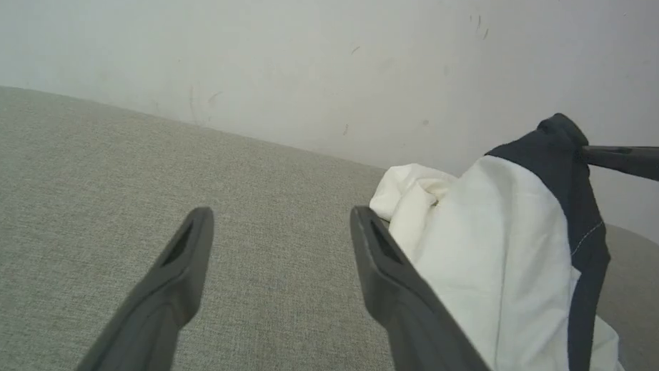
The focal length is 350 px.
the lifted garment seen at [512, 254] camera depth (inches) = 9.0
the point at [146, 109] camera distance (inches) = 21.9
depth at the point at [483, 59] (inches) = 21.9
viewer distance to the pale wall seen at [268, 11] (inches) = 19.5
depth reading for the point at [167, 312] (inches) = 2.9
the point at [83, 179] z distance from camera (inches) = 10.8
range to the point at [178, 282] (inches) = 3.1
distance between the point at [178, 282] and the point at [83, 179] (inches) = 10.3
